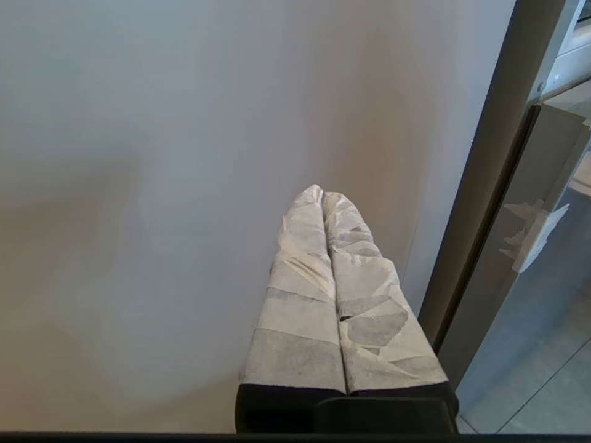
| the spot at pixel (95, 274) distance to camera | 23.5 cm. |
| sensor-to-spot at pixel (532, 394) distance | 101.2 cm. |
| depth at the spot at pixel (24, 422) | 26.6 cm. |
| distance camera to the spot at pixel (329, 73) | 26.1 cm. |
| depth reading for the spot at pixel (546, 172) | 42.7 cm. |
| the spot at pixel (195, 192) distance from lens | 24.7 cm. |
| distance from camera to the spot at pixel (77, 69) | 17.4 cm. |
| measured distance the spot at pixel (546, 172) to the spot at pixel (24, 422) | 51.2 cm. |
